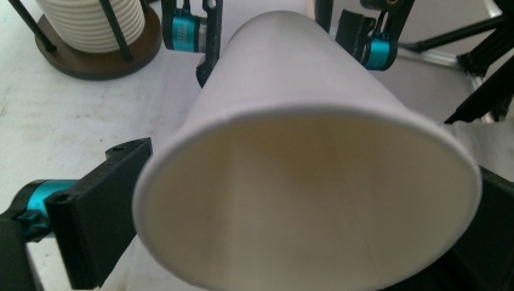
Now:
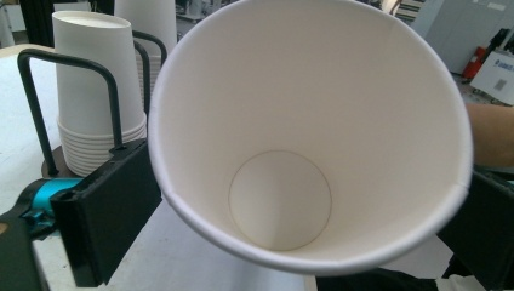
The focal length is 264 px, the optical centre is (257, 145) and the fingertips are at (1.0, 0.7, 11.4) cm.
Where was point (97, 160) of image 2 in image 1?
[94, 32]
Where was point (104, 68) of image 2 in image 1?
out of view
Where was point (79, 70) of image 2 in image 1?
out of view
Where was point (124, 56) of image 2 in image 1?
out of view
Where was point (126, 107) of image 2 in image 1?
out of view
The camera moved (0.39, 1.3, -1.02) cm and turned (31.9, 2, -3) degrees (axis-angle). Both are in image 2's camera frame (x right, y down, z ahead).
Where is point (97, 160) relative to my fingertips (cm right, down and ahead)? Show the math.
Match in image 1: (94, 32)
Lens distortion: small, but the shift is too small to rely on once the turn is undone
Depth ≈ 24.1 cm
Right of the camera = (x - centre x) · depth / focal length = (97 - 257) · 24.1 / 264 = -14.6 cm
Down from the camera = (y - centre y) · depth / focal length = (160 - 145) · 24.1 / 264 = 1.4 cm
Offset = (right, down, depth) - fingertips = (-14.6, 1.4, 24.1) - (1.0, 0.7, 11.4) = (-15.6, 0.7, 12.7) cm
If I closed now, would that point be between the fingertips? no
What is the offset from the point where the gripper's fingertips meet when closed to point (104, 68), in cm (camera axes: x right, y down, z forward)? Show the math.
Match in image 1: out of view, so can't triangulate
Depth ≈ 19.3 cm
Right of the camera = (x - centre x) · depth / focal length = (104 - 257) · 19.3 / 264 = -11.2 cm
Down from the camera = (y - centre y) · depth / focal length = (68 - 145) · 19.3 / 264 = -5.6 cm
Offset = (right, down, depth) - fingertips = (-11.2, -5.6, 19.3) - (1.0, 0.7, 11.4) = (-12.2, -6.3, 7.9) cm
If I closed now, would that point be between the fingertips? no
